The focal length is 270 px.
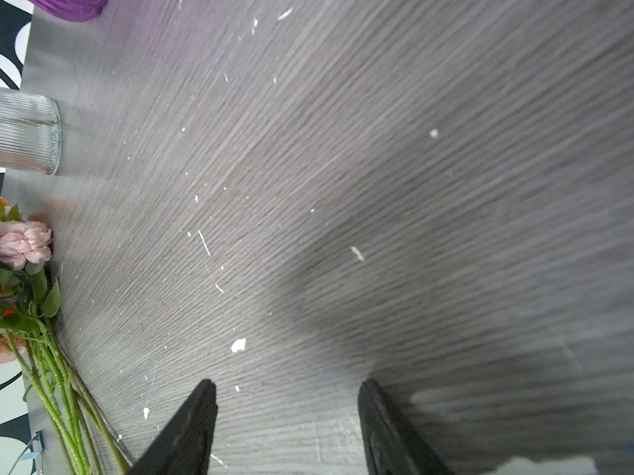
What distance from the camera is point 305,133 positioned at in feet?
0.352

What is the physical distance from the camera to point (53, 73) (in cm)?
29.3

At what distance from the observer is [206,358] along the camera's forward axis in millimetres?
150

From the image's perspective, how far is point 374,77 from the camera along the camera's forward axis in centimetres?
9.2

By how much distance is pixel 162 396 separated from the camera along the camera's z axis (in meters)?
0.180

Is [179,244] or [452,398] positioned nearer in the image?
[452,398]

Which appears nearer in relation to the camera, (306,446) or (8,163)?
(306,446)

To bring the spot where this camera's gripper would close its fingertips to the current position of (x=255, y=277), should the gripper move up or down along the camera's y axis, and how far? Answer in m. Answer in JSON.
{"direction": "up", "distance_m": 0.033}

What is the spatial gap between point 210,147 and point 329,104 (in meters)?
0.073

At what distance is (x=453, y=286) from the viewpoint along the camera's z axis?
0.270 feet

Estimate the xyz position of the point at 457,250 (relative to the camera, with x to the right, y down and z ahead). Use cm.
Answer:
(4.0, 0.4, 8.1)

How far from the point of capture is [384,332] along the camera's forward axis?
0.094m

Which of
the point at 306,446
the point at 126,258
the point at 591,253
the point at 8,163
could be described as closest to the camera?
the point at 591,253

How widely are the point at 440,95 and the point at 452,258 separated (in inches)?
1.77

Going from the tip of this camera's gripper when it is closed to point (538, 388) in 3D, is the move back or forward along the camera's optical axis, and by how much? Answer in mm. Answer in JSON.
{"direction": "back", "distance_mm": 20}

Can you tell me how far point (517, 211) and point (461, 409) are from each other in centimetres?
5.5

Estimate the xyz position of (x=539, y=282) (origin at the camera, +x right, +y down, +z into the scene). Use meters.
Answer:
(0.055, 0.011, 0.072)

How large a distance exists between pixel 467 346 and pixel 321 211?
6.2 cm

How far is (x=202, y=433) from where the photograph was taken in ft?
0.247

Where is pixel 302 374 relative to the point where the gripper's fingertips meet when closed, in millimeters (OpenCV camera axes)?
(3, 4, 20)

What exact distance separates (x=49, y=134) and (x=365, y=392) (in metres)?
0.408

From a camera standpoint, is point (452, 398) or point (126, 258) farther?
point (126, 258)

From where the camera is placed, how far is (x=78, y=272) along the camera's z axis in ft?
0.900

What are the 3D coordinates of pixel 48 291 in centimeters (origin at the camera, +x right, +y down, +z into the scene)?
(-37.6, 7.1, 33.7)

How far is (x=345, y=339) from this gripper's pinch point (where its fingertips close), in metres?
0.027

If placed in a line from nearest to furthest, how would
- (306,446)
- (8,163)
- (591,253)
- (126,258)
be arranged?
(591,253) → (306,446) → (126,258) → (8,163)

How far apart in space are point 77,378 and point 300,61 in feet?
1.297
